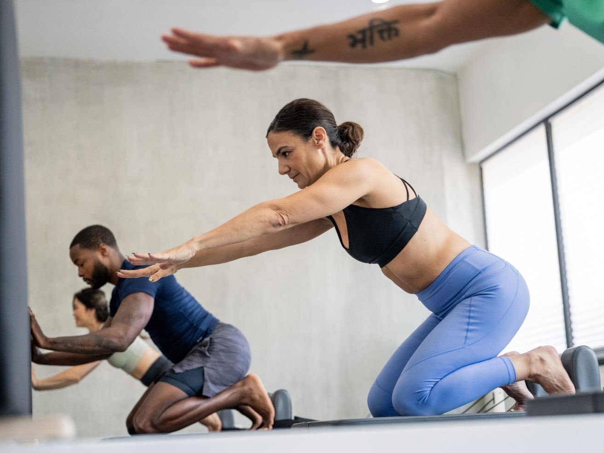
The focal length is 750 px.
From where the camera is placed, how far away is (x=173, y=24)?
4607 mm

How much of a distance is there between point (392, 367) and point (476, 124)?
11.6ft

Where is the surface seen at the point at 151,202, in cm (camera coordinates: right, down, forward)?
(-101, -16, 504)

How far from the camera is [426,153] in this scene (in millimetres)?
5463

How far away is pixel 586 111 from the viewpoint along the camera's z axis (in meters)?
4.36

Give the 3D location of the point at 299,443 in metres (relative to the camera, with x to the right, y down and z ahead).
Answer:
(0.00, 0.16, 0.57)

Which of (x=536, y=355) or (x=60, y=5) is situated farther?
(x=60, y=5)

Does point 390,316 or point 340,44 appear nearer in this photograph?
point 340,44

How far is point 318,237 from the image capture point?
5.21 metres

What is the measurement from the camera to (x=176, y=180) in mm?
5099

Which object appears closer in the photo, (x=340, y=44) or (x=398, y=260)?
(x=340, y=44)

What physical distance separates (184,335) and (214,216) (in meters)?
2.31

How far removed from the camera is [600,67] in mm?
4038

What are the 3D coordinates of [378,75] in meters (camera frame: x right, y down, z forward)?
(0.56, -1.11, 5.52)

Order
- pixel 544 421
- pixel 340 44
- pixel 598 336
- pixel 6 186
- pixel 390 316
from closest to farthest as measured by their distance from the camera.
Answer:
pixel 544 421
pixel 6 186
pixel 340 44
pixel 598 336
pixel 390 316

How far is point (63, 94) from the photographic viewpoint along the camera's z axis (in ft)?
16.7

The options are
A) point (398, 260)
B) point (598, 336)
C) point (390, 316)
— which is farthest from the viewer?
point (390, 316)

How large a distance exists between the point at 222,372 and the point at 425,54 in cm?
195

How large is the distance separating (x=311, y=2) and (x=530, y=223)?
2025 mm

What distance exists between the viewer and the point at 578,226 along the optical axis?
4366 mm

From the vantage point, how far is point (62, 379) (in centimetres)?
422

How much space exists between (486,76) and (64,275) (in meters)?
3.16

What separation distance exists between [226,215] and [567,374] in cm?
328
